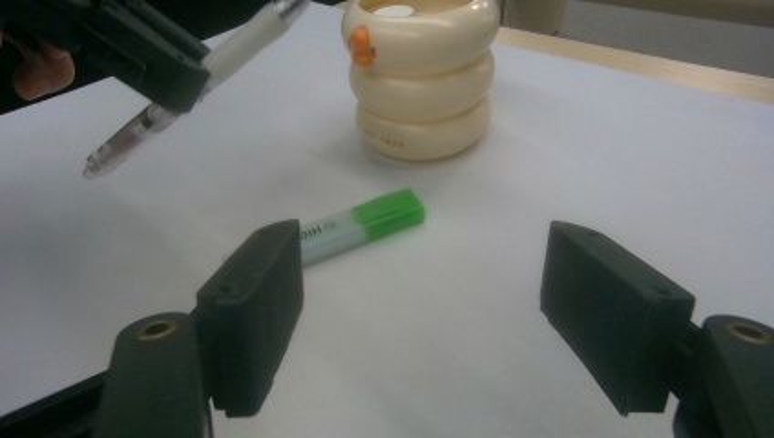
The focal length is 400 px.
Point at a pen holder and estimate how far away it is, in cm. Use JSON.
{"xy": [422, 61], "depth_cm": 23.4}
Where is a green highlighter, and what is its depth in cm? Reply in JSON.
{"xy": [391, 214], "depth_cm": 23.7}
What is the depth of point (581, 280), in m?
0.09
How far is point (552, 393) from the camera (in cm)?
16.9
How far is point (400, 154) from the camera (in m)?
0.28
